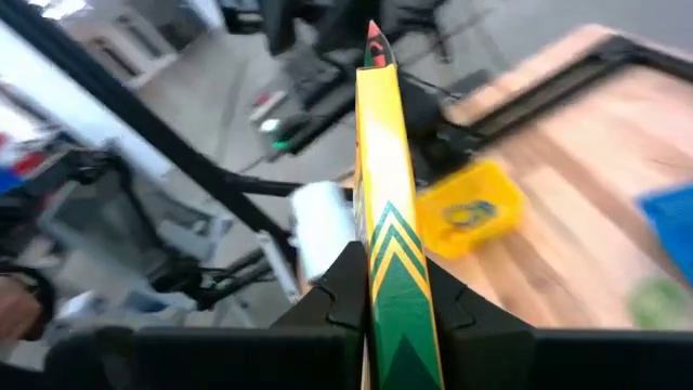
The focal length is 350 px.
(1) i need the depth for the spot at pixel (x=510, y=16)
[A] 96.2 inches
[B] 136.6 inches
Solution: A
(2) Looking at this photo, what's the depth of the crayon box near (x=390, y=232)?
[A] 4.0 inches
[B] 2.9 inches
[C] 2.0 inches
Solution: B
(3) I need to know: is the spot at pixel (x=436, y=319) over 3.3 inches from the camera?
[A] No
[B] Yes
Solution: A
(4) Where along the depth axis is the spot at pixel (x=279, y=239), counting from the camera?
[A] 59.2 inches
[B] 125.1 inches
[C] 28.0 inches
[D] 264.5 inches
Solution: C
(5) depth of the spot at pixel (x=371, y=205)
[A] 3.0 inches
[B] 0.4 inches
[C] 1.5 inches
[D] 0.8 inches
Solution: A
(6) Measure the crayon box near (x=390, y=232) to the spot at pixel (x=566, y=234), straight line.
[A] 40.4 inches
[B] 9.8 inches
[C] 82.0 inches
[D] 20.0 inches
Solution: D
(7) How far does the camera sit from the spot at pixel (x=81, y=114)?
[A] 78.9 inches
[B] 137.1 inches
Solution: B
